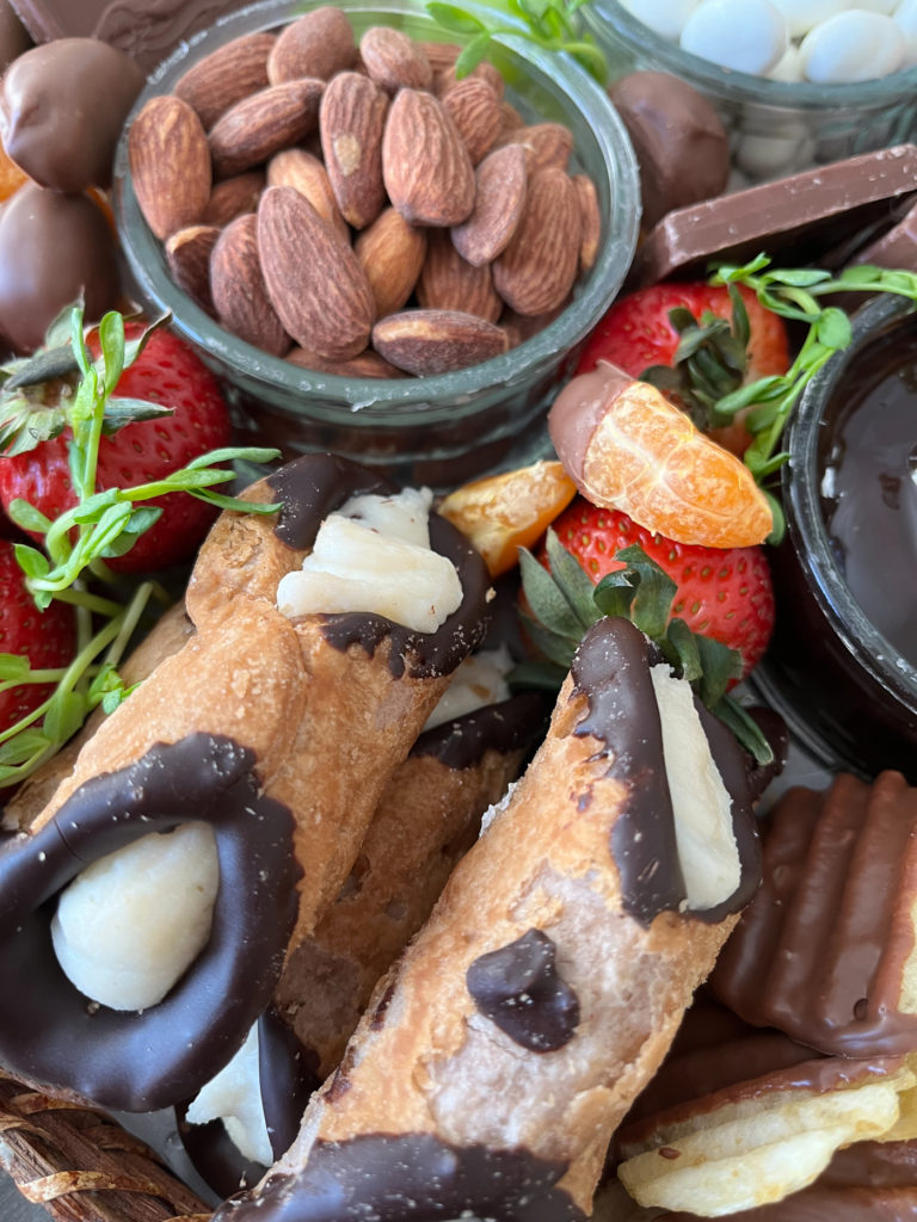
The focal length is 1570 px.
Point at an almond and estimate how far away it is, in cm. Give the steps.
Position in the image: (313, 277)
Opposite edges: (268, 187), (351, 356)
Apparent size = √((351 − 268)² + (356 − 187)²) = 188 px
Real size ≈ 2.4 cm
Distance from the camera = focal length × real size ÷ apparent size = 1570 × 2.4 ÷ 188 = 20.0 cm
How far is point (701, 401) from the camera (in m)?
0.216
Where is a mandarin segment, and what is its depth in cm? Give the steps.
Position in the image: (653, 462)
Opposite edges: (560, 396), (765, 538)
Apparent size = √((765 − 560)² + (538 − 396)²) = 249 px
Real size ≈ 3.1 cm
Distance from the camera = focal length × real size ÷ apparent size = 1570 × 3.1 ÷ 249 = 19.5 cm
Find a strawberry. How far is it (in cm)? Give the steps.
Position in the image: (694, 572)
Opposite edges: (561, 513), (771, 621)
Apparent size = √((771 − 561)² + (621 − 513)²) = 236 px
Real size ≈ 3.2 cm
Distance from the camera = focal length × real size ÷ apparent size = 1570 × 3.2 ÷ 236 = 21.3 cm
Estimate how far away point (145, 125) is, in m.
0.208
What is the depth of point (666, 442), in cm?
19.4
